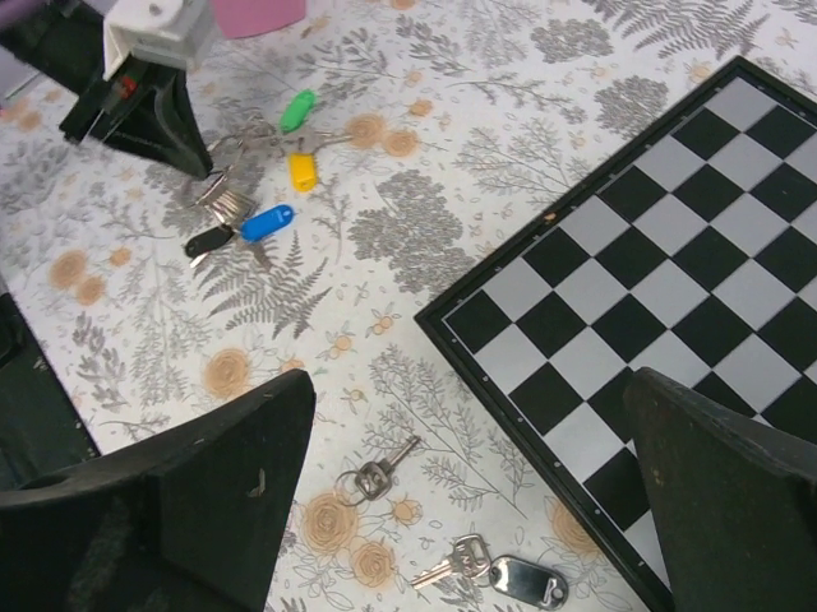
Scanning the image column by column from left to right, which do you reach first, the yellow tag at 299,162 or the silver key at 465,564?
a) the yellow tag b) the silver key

a

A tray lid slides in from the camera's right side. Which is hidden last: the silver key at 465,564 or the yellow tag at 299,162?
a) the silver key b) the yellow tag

b

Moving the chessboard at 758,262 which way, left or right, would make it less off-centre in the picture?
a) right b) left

b

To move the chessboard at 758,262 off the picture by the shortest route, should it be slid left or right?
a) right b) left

a

